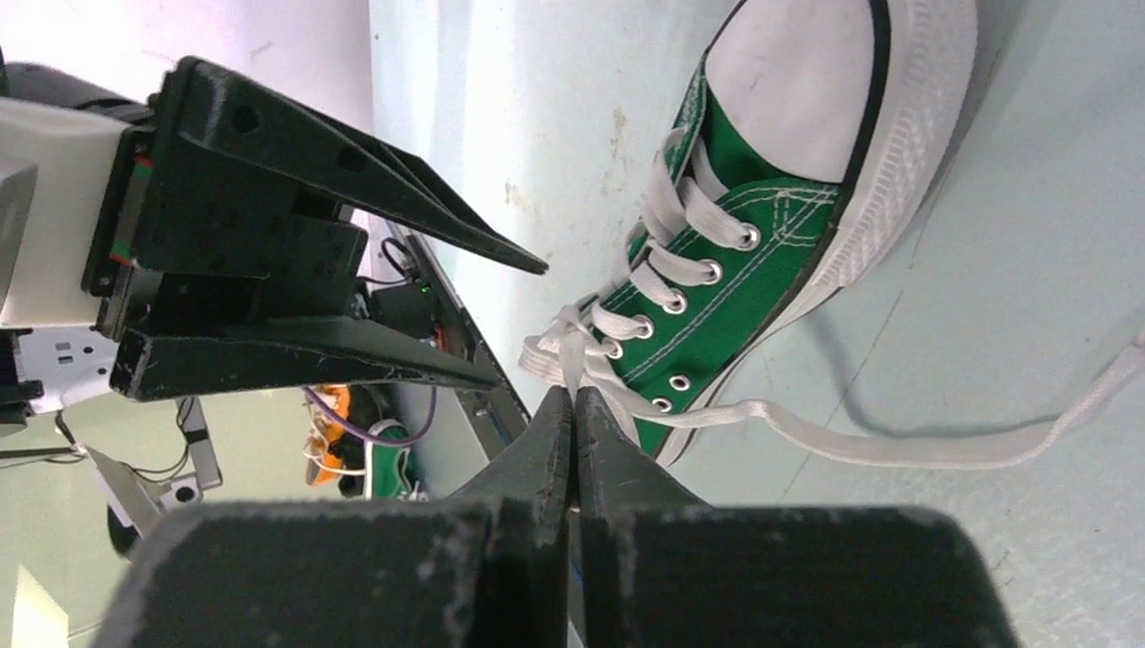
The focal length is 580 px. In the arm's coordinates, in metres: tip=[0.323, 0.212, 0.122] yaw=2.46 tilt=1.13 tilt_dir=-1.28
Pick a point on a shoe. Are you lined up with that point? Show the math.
Shoe: pixel (797, 162)
Going straight down, the gripper lands at: (861, 317)
Offset right in the image ≈ 0.001 m
Offset up in the image ≈ 0.055 m
Image right, in the arm's axes = (cos(yaw), sin(yaw)) = (cos(2.46), sin(2.46)) = (-0.777, 0.630)
Image up, in the arm's axes = (-sin(yaw), cos(yaw)) = (-0.630, -0.777)
Move = offset right · image right + offset up · image up = 0.001 · (-0.777, 0.630) + 0.055 · (-0.630, -0.777) = (-0.035, -0.042) m
Goal = tip + move = (0.323, 0.212) + (-0.035, -0.042) = (0.288, 0.170) m
Distance to move = √((-0.035)² + (-0.042)²) = 0.055 m
Lined up (within 0.02 m)? 0.055 ≥ 0.02, so no
